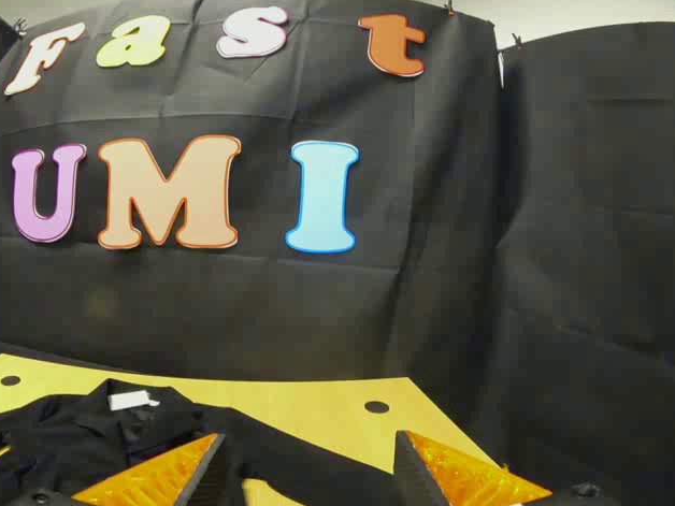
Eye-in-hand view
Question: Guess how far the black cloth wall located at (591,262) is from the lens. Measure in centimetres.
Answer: 69.3

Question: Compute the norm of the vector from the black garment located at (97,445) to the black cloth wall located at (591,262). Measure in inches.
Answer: 41.8

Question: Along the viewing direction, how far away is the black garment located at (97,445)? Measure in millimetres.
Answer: 347

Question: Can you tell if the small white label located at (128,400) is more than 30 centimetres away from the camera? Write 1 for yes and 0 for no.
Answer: 1

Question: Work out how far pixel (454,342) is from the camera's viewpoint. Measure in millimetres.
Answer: 908

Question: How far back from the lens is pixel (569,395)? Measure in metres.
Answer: 0.669

